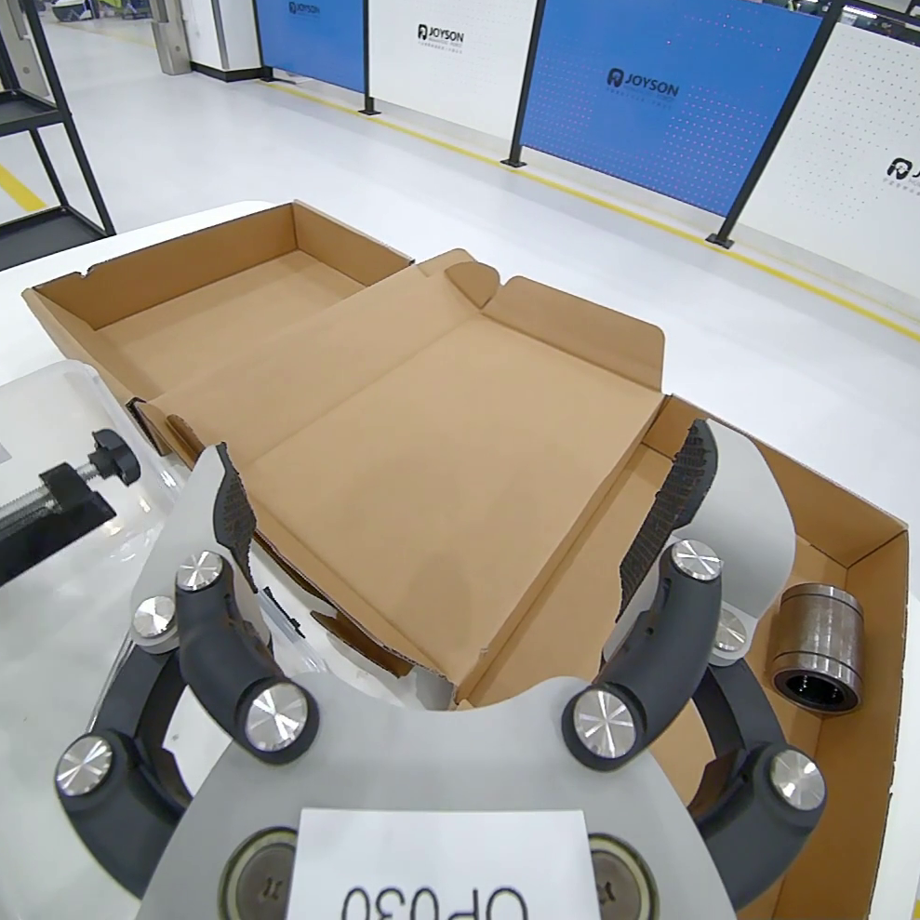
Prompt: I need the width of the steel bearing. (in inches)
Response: Approx. 2.2 inches.

